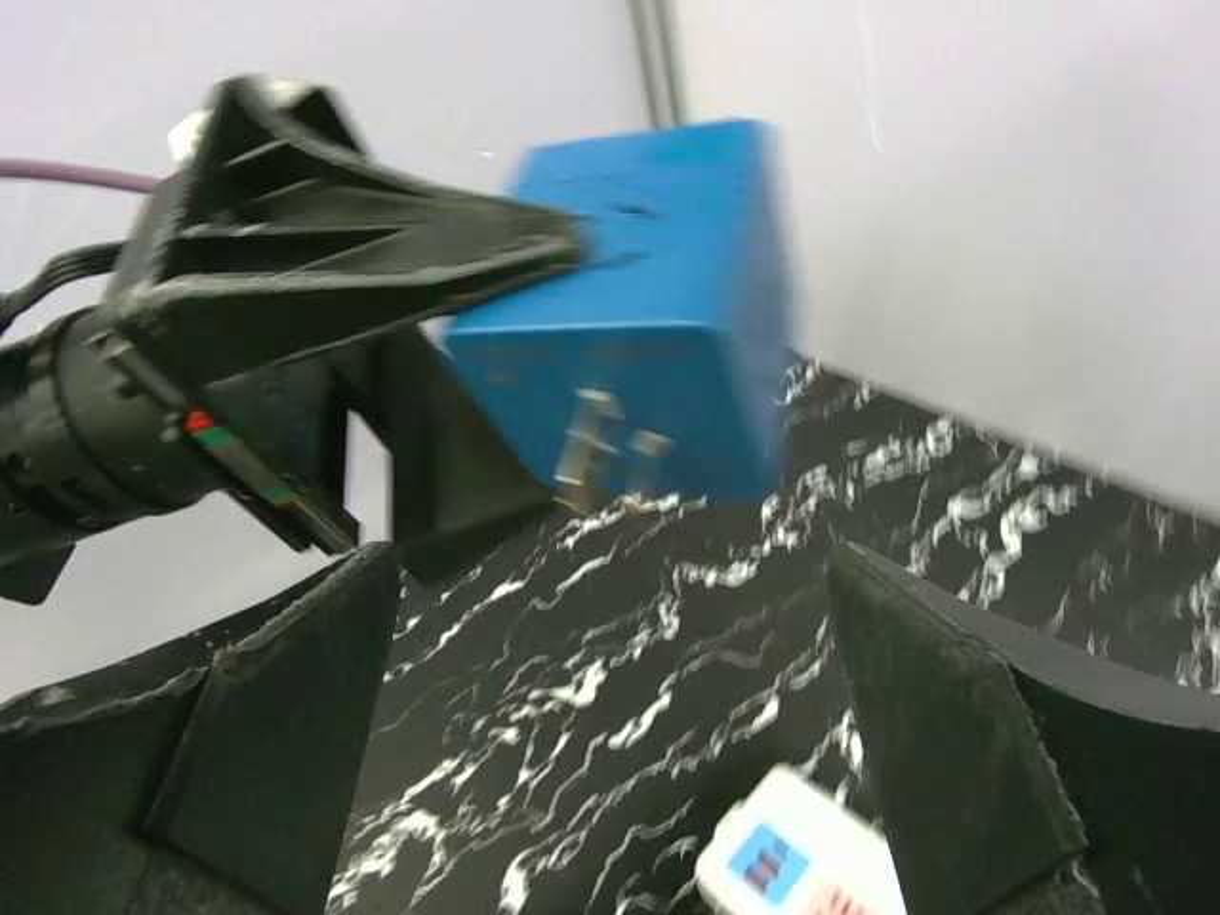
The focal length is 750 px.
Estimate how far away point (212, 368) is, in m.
0.143
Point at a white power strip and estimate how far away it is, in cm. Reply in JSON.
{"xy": [790, 853], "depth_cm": 39.2}
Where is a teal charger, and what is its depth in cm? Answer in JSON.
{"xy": [630, 372], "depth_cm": 13.7}
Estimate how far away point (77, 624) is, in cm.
59.9
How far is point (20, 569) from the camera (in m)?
0.218
